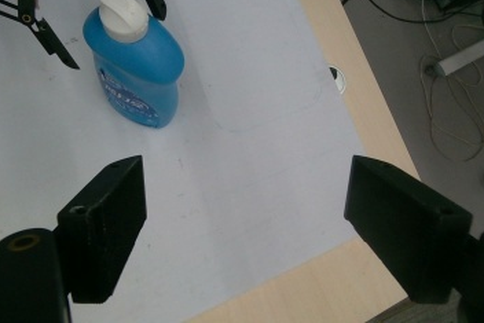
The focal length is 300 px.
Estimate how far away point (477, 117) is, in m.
1.39
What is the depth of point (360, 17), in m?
1.36
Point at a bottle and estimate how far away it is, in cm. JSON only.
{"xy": [138, 58], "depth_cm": 23.2}
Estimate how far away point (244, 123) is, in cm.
41.6
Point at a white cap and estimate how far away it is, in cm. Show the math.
Pixel: (123, 13)
Opposite edges: (101, 17), (147, 17)
Apparent size = 147 - 101 = 46 px
True size ≈ 3.2 cm
Distance = focal length · true size / apparent size = 300 · 3.2 / 46 = 20.9 cm
